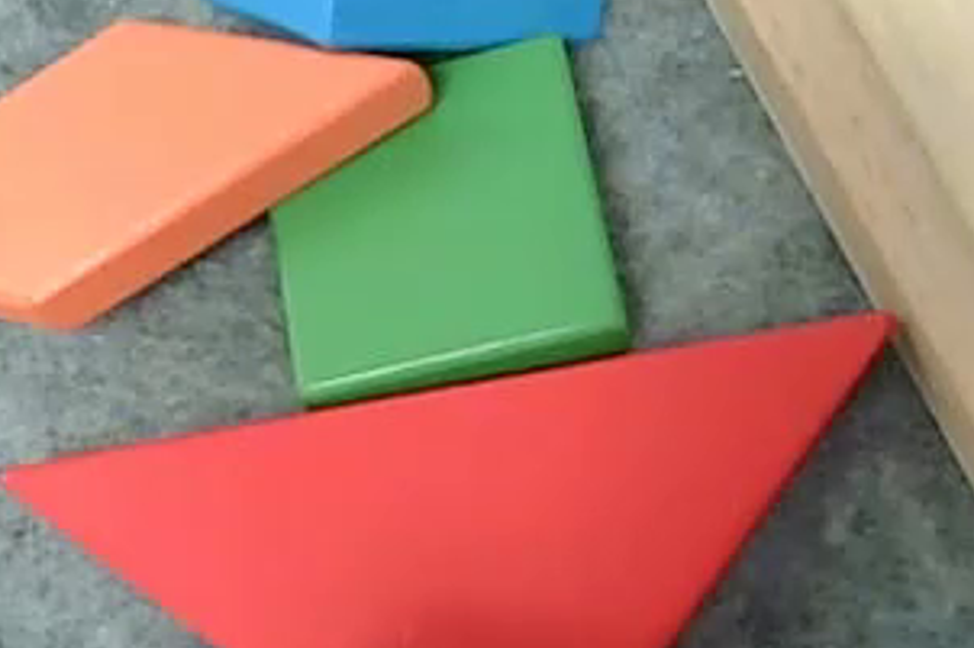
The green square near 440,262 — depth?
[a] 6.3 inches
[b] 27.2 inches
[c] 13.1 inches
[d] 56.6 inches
a
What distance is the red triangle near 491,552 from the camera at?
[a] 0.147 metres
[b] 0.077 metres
a
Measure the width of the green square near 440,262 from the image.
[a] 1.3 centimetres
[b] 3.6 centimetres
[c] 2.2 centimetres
b
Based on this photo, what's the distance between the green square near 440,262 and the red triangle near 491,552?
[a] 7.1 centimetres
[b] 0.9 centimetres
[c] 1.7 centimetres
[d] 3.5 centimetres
d
